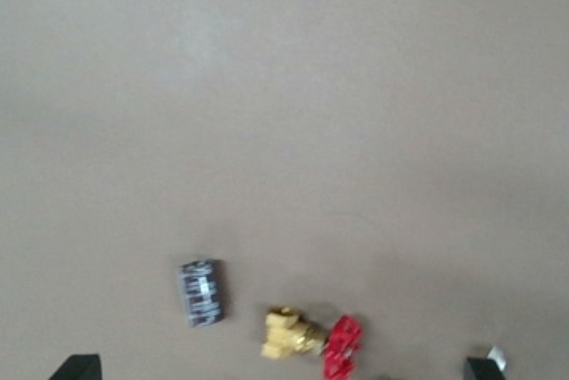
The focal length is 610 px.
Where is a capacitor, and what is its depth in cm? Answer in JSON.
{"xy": [201, 293], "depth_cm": 47.5}
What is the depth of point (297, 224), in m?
0.486
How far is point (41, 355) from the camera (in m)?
0.521
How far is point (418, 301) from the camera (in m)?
0.479
